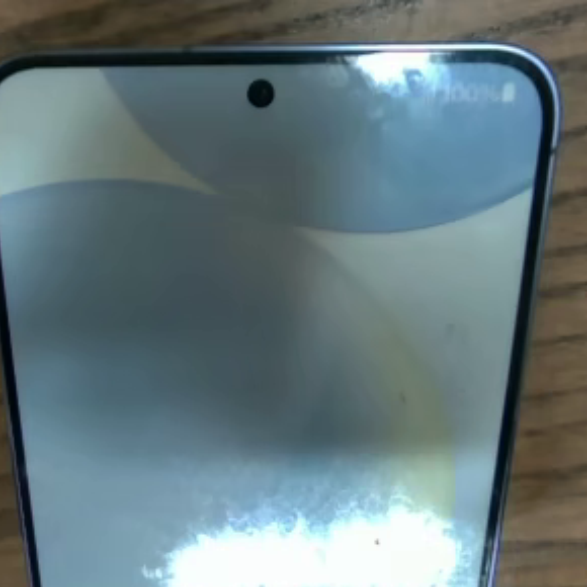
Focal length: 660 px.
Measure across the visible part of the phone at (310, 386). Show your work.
Physical size ≈ 7.6 cm
Opposite edges: (7, 386), (519, 386)
Size in pixels = 519 - 7 = 512 px
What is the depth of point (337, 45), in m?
0.08
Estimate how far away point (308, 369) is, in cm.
9.6
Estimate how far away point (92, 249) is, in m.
0.09
